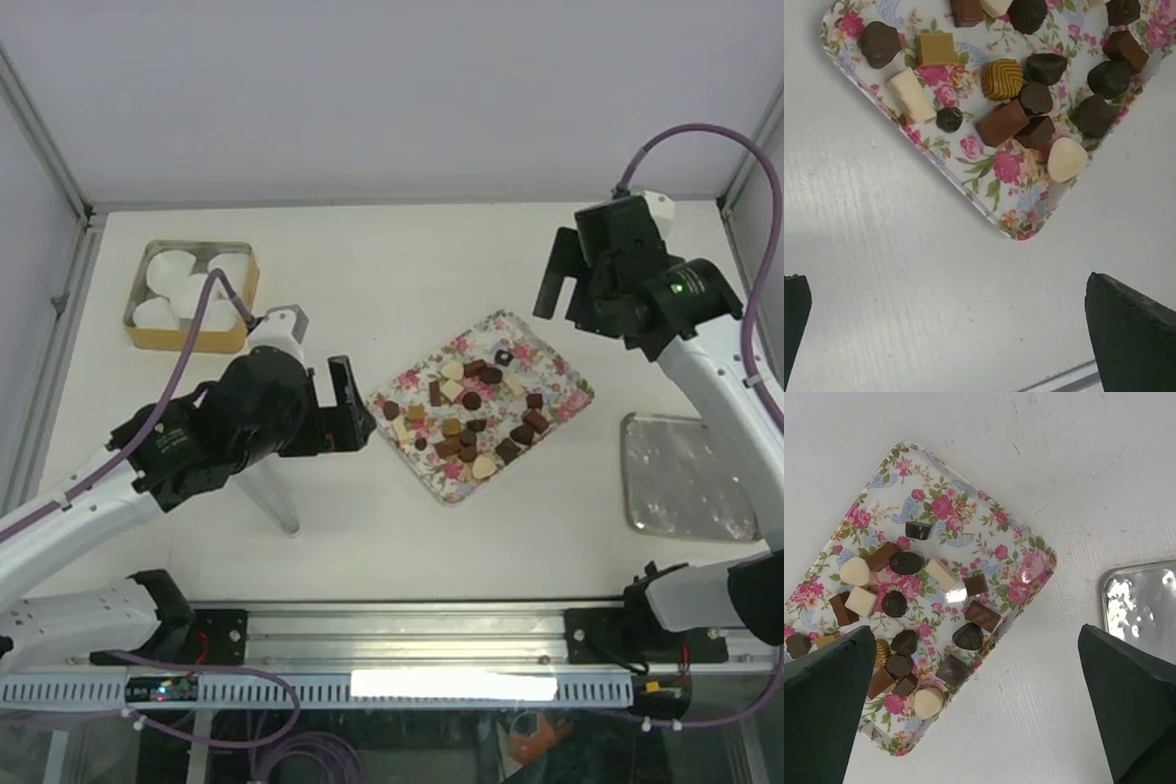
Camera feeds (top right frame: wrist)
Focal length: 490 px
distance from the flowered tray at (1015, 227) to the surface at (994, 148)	6.2 cm
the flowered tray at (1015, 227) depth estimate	37.9 cm
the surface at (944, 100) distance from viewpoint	35.2 cm
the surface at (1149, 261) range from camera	45.1 cm
